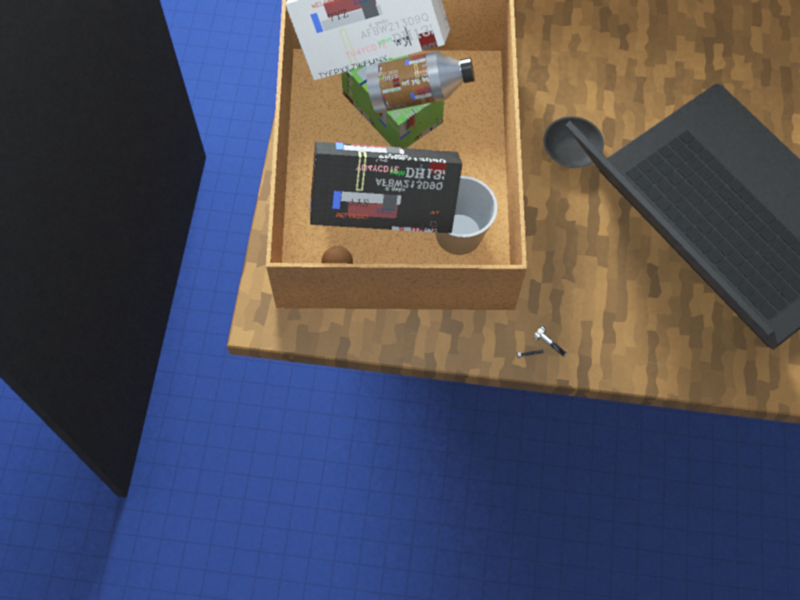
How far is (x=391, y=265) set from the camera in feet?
3.994

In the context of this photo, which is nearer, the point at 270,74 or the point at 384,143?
the point at 384,143

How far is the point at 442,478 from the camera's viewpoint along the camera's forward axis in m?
2.184

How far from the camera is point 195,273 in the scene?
2.369 m

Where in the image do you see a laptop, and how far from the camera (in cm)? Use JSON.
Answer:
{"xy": [720, 204], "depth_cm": 137.7}

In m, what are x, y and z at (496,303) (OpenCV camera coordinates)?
(0.120, 0.004, 1.309)

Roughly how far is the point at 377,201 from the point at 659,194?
0.396 m

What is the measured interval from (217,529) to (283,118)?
1.071 m

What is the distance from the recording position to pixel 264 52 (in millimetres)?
2617

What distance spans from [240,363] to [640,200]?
4.225 feet

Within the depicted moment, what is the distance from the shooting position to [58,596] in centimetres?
208.0

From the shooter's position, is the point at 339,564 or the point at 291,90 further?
the point at 339,564

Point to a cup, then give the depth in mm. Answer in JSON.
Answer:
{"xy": [469, 217], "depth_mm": 1372}

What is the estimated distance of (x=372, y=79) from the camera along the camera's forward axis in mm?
1307

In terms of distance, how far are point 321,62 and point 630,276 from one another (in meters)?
0.478

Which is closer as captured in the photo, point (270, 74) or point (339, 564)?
point (339, 564)

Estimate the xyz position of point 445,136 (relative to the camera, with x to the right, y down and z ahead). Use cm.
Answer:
(6.1, -22.1, 142.7)

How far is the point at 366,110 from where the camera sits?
4.643 ft

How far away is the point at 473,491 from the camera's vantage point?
2.174 metres
